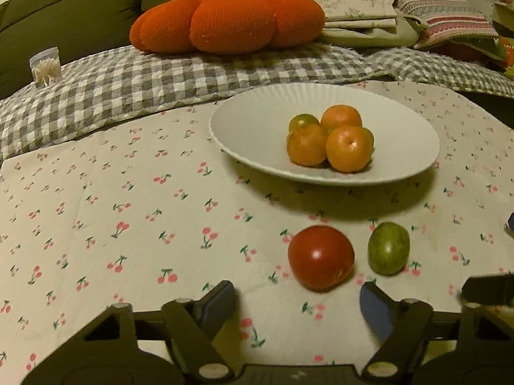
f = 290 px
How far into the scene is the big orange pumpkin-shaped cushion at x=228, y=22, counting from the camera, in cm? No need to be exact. 32 centimetres
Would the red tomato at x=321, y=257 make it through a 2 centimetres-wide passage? No
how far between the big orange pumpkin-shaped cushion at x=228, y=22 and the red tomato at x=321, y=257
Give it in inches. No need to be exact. 14 inches
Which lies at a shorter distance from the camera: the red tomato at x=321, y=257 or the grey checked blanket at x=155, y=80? The red tomato
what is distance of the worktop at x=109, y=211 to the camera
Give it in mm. 207 millimetres
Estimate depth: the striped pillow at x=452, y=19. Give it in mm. 527 millimetres
